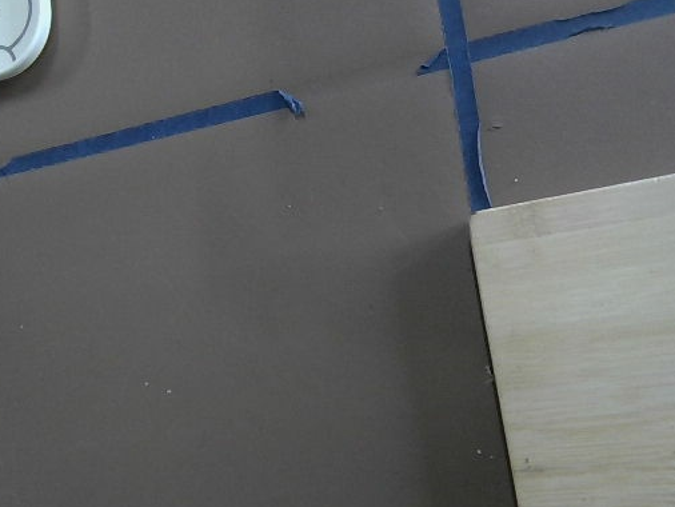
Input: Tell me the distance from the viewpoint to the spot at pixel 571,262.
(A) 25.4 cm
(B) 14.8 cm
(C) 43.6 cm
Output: A
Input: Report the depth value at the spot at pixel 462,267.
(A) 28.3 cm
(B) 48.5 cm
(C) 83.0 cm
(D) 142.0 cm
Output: A
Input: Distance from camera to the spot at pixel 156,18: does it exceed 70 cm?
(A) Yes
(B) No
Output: B
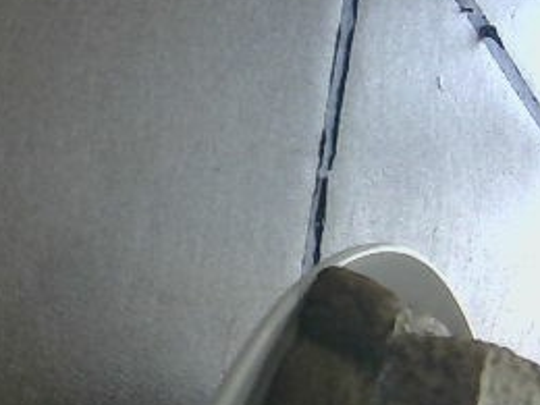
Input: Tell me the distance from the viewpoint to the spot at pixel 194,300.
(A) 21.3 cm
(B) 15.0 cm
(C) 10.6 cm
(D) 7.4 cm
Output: A
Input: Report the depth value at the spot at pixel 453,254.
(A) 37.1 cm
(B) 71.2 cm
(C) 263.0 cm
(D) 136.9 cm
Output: A
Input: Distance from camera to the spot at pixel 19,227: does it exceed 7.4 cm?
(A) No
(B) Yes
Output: B
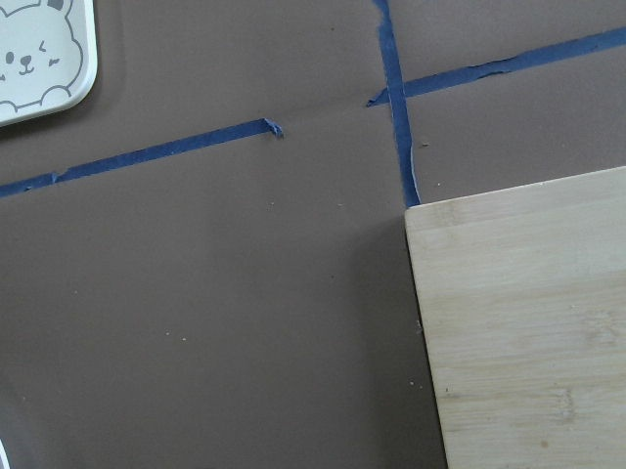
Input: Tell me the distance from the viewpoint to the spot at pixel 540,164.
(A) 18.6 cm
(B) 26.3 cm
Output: B
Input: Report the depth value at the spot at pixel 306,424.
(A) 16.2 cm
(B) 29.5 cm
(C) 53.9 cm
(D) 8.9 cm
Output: B
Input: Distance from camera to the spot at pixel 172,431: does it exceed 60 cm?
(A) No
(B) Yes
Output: A
